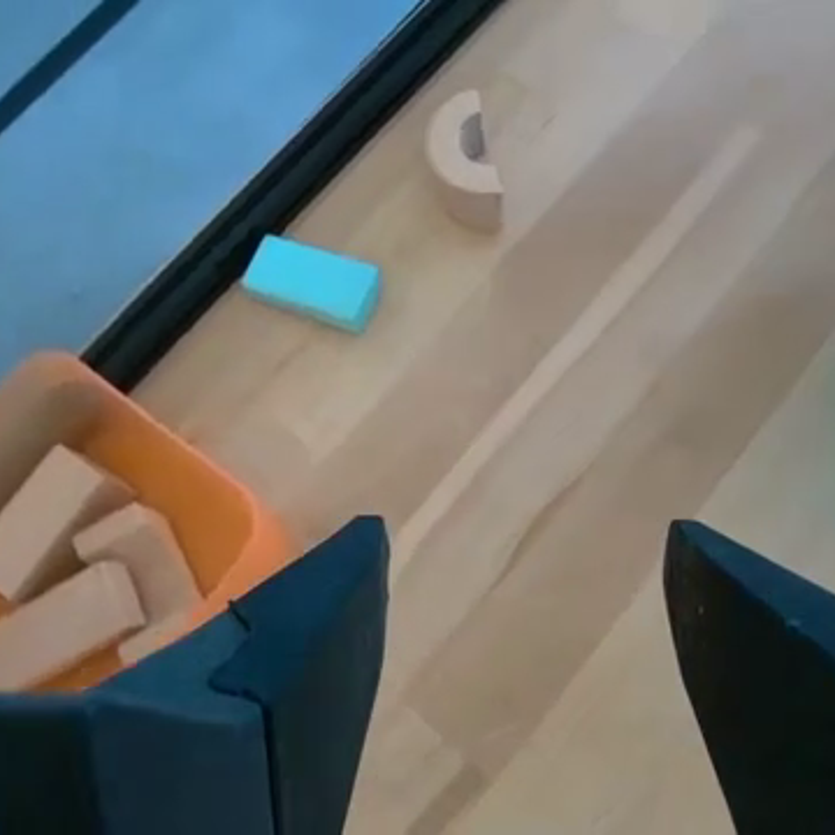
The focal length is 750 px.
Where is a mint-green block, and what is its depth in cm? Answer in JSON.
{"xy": [311, 281], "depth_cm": 35.4}
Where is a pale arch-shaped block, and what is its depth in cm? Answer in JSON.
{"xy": [465, 161], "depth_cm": 35.4}
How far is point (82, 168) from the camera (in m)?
1.384
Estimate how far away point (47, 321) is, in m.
1.283
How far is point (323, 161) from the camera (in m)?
0.379
